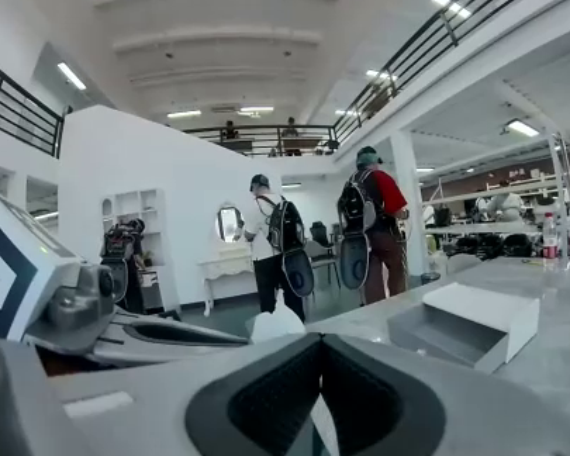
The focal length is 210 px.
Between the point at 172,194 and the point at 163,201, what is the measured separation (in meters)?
0.17

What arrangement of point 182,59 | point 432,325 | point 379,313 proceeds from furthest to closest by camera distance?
1. point 182,59
2. point 379,313
3. point 432,325

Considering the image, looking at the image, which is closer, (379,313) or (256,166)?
(379,313)

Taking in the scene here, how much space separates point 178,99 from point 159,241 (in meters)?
4.98

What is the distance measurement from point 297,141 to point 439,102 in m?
3.75

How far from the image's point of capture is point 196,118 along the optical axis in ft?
20.53

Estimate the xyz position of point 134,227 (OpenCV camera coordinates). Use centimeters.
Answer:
(-203.6, -1.5, 266.2)

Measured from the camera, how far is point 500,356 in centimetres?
21.7

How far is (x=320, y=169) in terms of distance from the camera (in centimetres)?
506.5

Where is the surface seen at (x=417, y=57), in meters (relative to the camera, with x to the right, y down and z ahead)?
(1.953, -2.757, 2.401)

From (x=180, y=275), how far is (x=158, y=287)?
0.45 metres

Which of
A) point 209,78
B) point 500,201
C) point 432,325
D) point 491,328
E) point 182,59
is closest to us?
point 491,328

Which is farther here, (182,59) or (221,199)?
(182,59)

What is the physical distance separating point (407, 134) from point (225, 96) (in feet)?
17.76

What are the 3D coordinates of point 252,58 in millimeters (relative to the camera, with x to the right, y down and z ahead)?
(-996, -4365, 4744)

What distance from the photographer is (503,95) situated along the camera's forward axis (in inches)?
69.93

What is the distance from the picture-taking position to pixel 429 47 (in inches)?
81.78

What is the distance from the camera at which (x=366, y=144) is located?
12.883 ft

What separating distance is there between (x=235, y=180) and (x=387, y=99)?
125.60 inches

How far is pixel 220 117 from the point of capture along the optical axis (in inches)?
247.64

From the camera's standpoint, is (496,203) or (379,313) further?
(496,203)

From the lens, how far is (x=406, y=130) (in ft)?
9.57

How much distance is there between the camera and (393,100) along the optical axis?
9.238 feet
